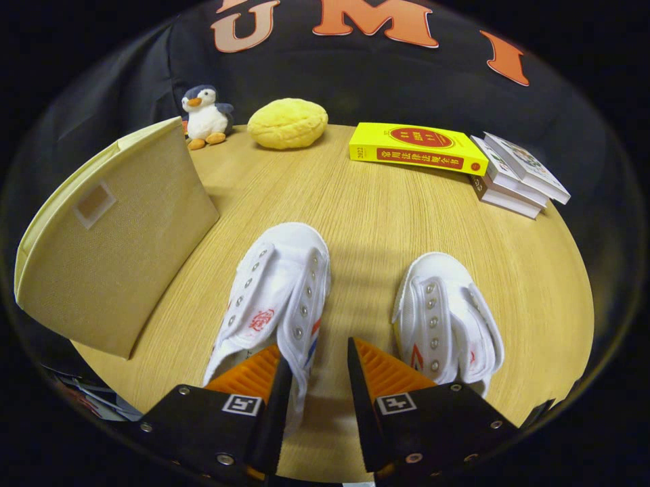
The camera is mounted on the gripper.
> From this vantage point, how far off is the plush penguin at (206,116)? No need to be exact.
0.42 metres.
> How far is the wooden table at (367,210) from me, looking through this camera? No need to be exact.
0.30 metres.
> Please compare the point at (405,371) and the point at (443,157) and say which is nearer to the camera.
The point at (405,371).
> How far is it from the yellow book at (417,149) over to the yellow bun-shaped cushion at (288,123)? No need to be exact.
0.24 metres.
